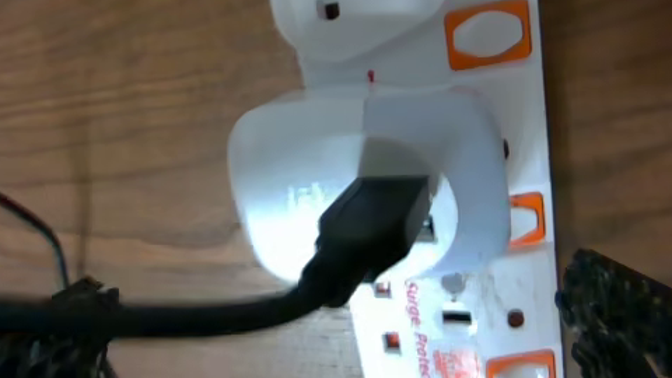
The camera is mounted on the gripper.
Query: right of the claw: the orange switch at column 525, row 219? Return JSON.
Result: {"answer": true}
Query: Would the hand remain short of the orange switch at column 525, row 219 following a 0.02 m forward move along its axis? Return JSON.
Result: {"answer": true}
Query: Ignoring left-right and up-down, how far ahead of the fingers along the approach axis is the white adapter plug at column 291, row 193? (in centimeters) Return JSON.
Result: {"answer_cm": 2.2}
